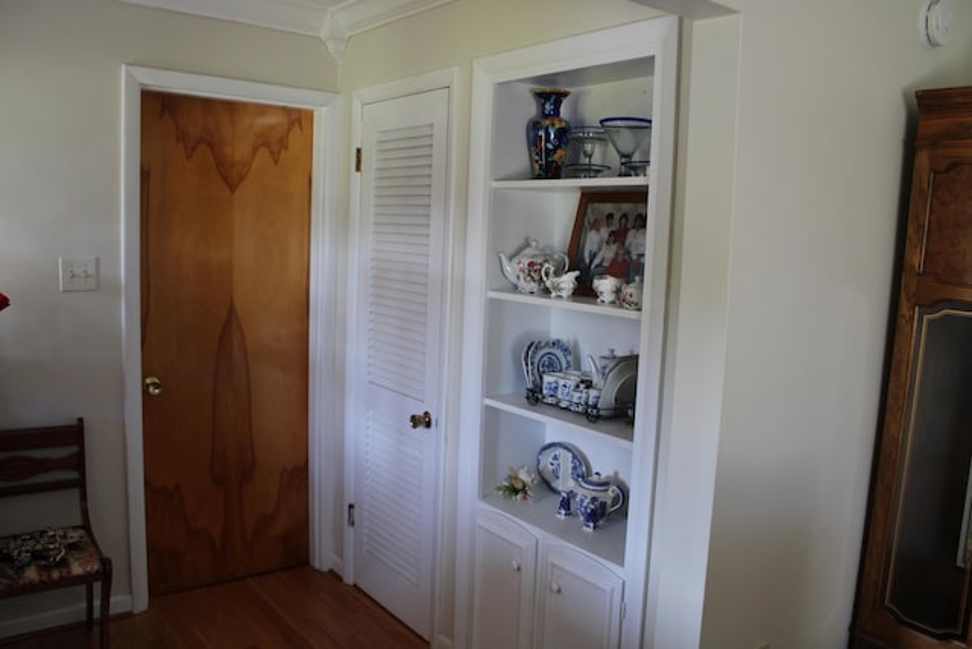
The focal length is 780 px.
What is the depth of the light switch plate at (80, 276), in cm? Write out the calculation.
Opposite edges: (58, 274), (98, 274)
True span: about 14.1 cm
Apparent span = 98 - 58 = 40 px
Depth = focal length * true span / apparent span = 780 * 14.1 / 40 = 274.9 cm
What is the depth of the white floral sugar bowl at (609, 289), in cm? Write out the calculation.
Opposite edges: (592, 283), (623, 283)
True span: about 8.4 cm
Apparent span = 623 - 592 = 31 px
Depth = focal length * true span / apparent span = 780 * 8.4 / 31 = 211.4 cm
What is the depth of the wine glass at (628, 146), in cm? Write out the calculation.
Opposite edges: (625, 116), (625, 176)
True span: about 16.4 cm
Apparent span = 176 - 116 = 60 px
Depth = focal length * true span / apparent span = 780 * 16.4 / 60 = 213.2 cm
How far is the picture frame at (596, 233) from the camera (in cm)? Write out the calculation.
Opposite edges: (593, 189), (593, 295)
True span: about 32.4 cm
Apparent span = 295 - 189 = 106 px
Depth = focal length * true span / apparent span = 780 * 32.4 / 106 = 238.4 cm
